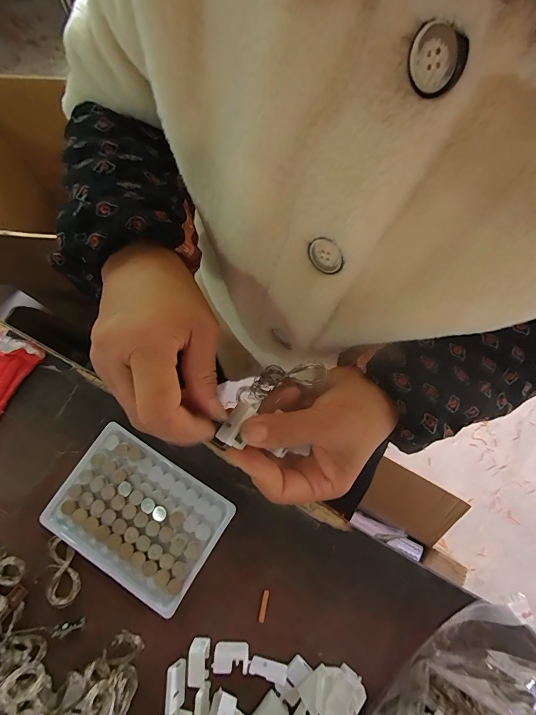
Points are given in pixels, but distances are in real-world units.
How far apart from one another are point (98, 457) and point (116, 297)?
0.512 feet

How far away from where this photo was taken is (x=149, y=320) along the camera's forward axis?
0.616 ft

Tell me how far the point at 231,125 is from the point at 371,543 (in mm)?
317

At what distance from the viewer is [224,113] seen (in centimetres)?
19.5

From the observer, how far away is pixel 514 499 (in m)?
0.993

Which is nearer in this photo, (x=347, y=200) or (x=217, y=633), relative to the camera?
(x=347, y=200)

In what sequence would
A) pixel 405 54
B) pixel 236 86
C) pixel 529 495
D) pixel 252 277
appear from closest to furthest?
pixel 405 54, pixel 236 86, pixel 252 277, pixel 529 495

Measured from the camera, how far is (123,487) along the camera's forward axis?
0.291 meters

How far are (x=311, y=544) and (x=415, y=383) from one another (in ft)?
0.532

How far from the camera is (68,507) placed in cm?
28.8

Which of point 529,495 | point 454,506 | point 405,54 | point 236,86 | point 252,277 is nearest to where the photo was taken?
point 405,54

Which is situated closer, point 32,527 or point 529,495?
point 32,527

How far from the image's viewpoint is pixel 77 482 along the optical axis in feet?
0.963

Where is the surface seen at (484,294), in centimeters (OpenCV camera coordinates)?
(11.6, -3.4, 19.5)

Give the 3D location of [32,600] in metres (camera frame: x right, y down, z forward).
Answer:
(-0.182, 0.188, 0.278)

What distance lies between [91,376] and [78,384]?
1.2 centimetres

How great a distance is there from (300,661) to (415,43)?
0.383 metres

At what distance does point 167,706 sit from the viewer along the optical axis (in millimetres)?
258

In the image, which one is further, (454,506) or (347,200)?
(454,506)

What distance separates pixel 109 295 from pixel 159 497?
0.561 feet

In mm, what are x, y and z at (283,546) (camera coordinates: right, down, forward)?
(13, 156, 299)

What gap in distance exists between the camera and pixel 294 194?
20.0 centimetres

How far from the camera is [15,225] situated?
852mm
